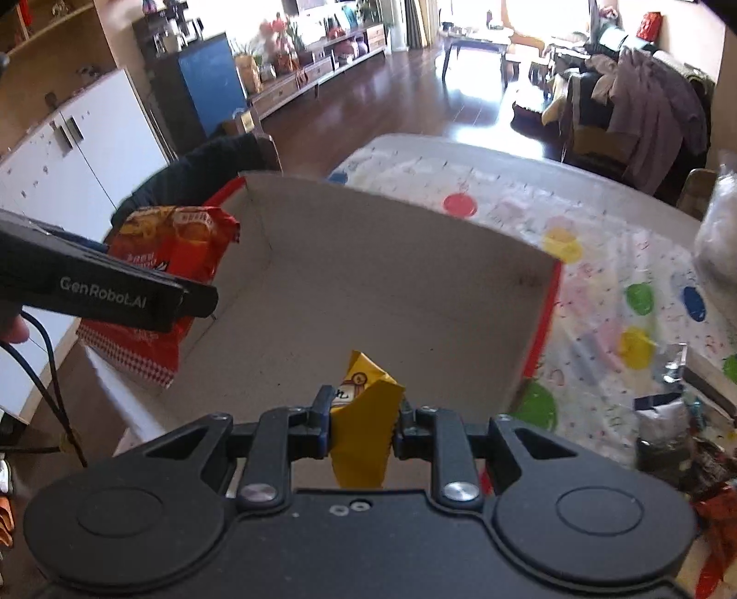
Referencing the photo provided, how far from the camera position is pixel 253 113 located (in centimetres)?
185.4

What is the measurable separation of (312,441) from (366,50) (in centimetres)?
397.5

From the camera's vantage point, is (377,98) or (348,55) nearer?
(377,98)

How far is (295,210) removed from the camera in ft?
0.952

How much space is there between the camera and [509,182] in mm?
394

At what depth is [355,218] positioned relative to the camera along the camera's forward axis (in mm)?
260

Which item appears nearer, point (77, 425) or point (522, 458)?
point (522, 458)

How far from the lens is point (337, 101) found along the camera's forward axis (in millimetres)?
2485

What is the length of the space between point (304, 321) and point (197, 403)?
0.123m

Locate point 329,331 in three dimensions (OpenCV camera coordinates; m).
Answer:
(-0.028, 0.014, 0.298)

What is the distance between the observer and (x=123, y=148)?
4.134 feet

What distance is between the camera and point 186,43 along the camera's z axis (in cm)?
132.2

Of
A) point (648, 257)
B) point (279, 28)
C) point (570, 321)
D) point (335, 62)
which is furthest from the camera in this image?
point (335, 62)

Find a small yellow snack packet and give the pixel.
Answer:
[364, 415]

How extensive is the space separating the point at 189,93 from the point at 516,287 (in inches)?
80.67

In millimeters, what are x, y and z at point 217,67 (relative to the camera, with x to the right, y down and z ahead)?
(-857, -1471, 1518)

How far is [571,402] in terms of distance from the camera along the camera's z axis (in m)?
0.230

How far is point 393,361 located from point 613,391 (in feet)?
0.636
